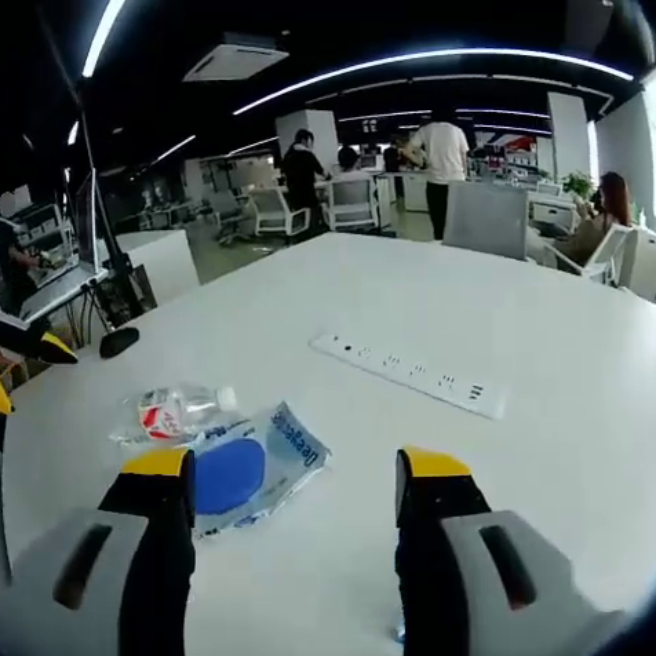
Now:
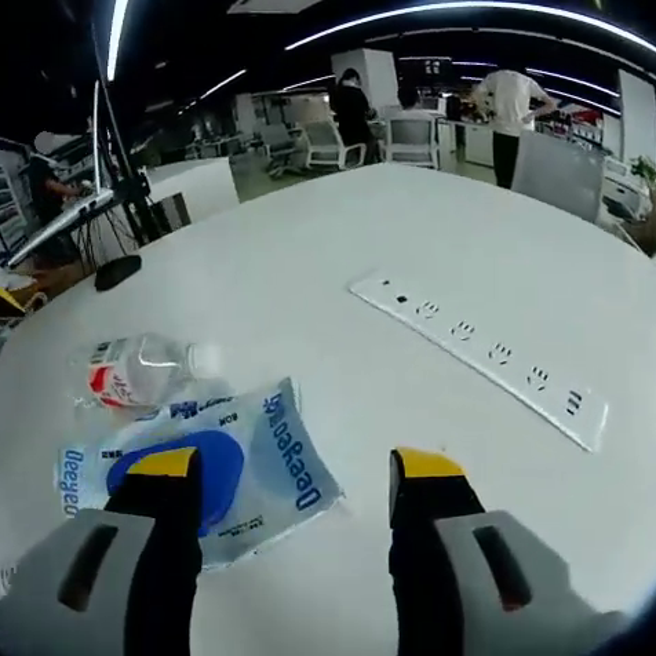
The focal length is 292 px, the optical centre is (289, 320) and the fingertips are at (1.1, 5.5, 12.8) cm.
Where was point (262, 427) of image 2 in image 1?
[272, 432]
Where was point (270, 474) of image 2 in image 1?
[284, 455]
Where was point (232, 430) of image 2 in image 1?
[253, 437]
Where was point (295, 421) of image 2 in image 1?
[294, 421]
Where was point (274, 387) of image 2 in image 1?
[275, 409]
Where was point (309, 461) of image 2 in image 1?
[307, 439]
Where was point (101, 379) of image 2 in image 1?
[152, 417]
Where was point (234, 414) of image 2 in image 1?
[252, 428]
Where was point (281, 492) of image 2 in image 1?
[293, 461]
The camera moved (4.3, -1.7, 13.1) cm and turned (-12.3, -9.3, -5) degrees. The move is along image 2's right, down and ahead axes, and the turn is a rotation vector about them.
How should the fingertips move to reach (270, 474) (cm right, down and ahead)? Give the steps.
Match in image 1: (284, 455)
Lens distortion: significant, but it mostly cancels in the depth
Without the rotation = (284, 455) rotated by (12.3, 9.3, 5) degrees = (322, 387)
Shift in y = 387 - 474 = -87 px
Pixels from centre = 387 - 320 = 67 px
Depth = (focal length * move down - pixels from centre * move ahead) / shift = (292 * (-1.7) - 67 * 13.1) / (-87) = (-496.4 - 877.7) / (-87) = -1374.1 / (-87) = 15.8 cm
Right of the camera: about -1.1 cm
Down from the camera: about 9.4 cm
From the fingertips = (right, down, depth) - fingertips = (-1.1, 9.4, 15.8) - (1.1, 5.5, 12.8) = (-2.2, 3.9, 3.0) cm
Would the fingertips close on that exact spot? no
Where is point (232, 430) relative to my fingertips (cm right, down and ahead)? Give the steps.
Match in image 1: (253, 437)
Lens distortion: small
Without the rotation = (253, 437) rotated by (12.3, 9.3, 5) degrees = (295, 367)
Shift in x = 295 - 232 = 63 px
Pixels from centre = 295 - 289 = 6 px
Depth = (focal length * move right - pixels from centre * move ahead) / shift = (292 * 4.3 - 6 * 13.1) / 63 = (1255.6 - 78.6) / 63 = 1177 / 63 = 18.7 cm
Right of the camera: about -3.9 cm
Down from the camera: about 7.6 cm
From the fingertips = (right, down, depth) - fingertips = (-3.9, 7.6, 18.7) - (1.1, 5.5, 12.8) = (-5.0, 2.1, 5.9) cm
Would the fingertips close on that exact spot? no
